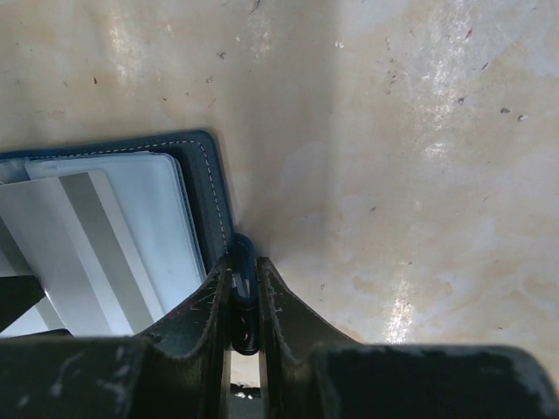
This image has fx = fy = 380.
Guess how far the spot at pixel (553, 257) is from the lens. approx. 13 cm
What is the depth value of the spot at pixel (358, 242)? approx. 14 cm
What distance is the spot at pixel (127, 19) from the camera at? approx. 11 cm
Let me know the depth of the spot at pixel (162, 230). approx. 14 cm
